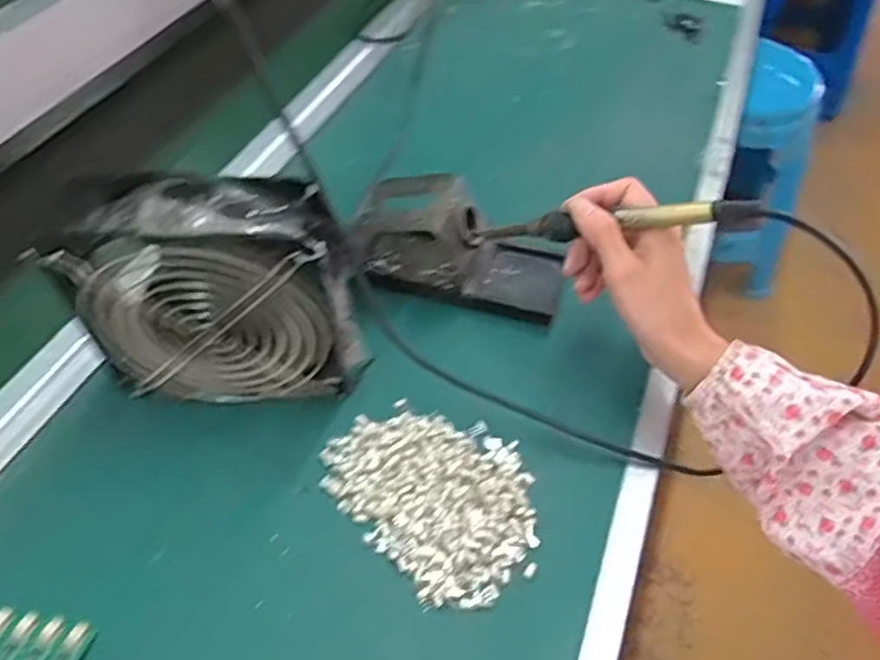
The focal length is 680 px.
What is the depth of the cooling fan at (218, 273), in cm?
42.0
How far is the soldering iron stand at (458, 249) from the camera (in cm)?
52.6
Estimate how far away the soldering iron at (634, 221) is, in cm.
44.3
